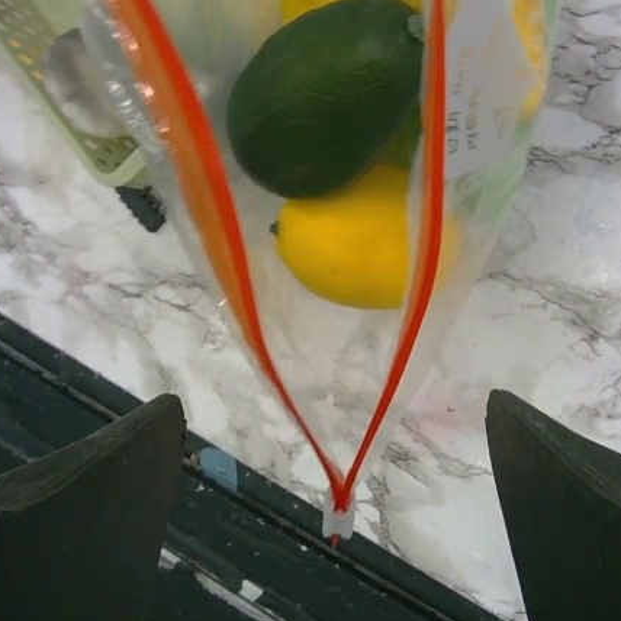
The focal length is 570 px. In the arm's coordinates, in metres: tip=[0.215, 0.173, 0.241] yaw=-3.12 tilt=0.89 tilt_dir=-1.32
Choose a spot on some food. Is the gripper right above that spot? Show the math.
Food: at (344, 245)
Spot straight below the gripper: (442, 355)
Error right in the image ≈ -0.021 m
Error up in the image ≈ 0.052 m
Image right, in the arm's axes = (cos(yaw), sin(yaw)) = (cos(-3.12), sin(-3.12)) = (-1.000, -0.022)
Image up, in the arm's axes = (-sin(yaw), cos(yaw)) = (0.022, -1.000)
Move = error right × image right + error up × image up = -0.021 × (-1.000, -0.022) + 0.052 × (0.022, -1.000) = (0.022, -0.052) m
Goal = tip + move = (0.215, 0.173) + (0.022, -0.052) = (0.237, 0.121) m
Distance to move = √(0.022² + (-0.052)²) = 0.056 m
Lined up (within 0.02 m)? 0.056 ≥ 0.02, so no
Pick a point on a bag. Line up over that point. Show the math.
Bag: at (344, 277)
Spot straight below the gripper: (442, 355)
Error right in the image ≈ -0.023 m
Error up in the image ≈ 0.040 m
Image right, in the arm's axes = (cos(yaw), sin(yaw)) = (cos(-3.12), sin(-3.12)) = (-1.000, -0.022)
Image up, in the arm's axes = (-sin(yaw), cos(yaw)) = (0.022, -1.000)
Move = error right × image right + error up × image up = -0.023 × (-1.000, -0.022) + 0.040 × (0.022, -1.000) = (0.024, -0.039) m
Goal = tip + move = (0.215, 0.173) + (0.024, -0.039) = (0.239, 0.134) m
Distance to move = √(0.024² + (-0.039)²) = 0.046 m
Lined up already (within 0.02 m)? 0.046 ≥ 0.02, so no
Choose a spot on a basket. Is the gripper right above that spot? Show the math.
Basket: at (25, 12)
Spot straight below the gripper: (442, 355)
Error right in the image ≈ -0.295 m
Error up in the image ≈ 0.248 m
Image right, in the arm's axes = (cos(yaw), sin(yaw)) = (cos(-3.12), sin(-3.12)) = (-1.000, -0.022)
Image up, in the arm's axes = (-sin(yaw), cos(yaw)) = (0.022, -1.000)
Move = error right × image right + error up × image up = -0.295 × (-1.000, -0.022) + 0.248 × (0.022, -1.000) = (0.300, -0.242) m
Goal = tip + move = (0.215, 0.173) + (0.300, -0.242) = (0.515, -0.069) m
Distance to move = √(0.300² + (-0.242)²) = 0.385 m
Lined up (within 0.02 m)? 0.385 ≥ 0.02, so no
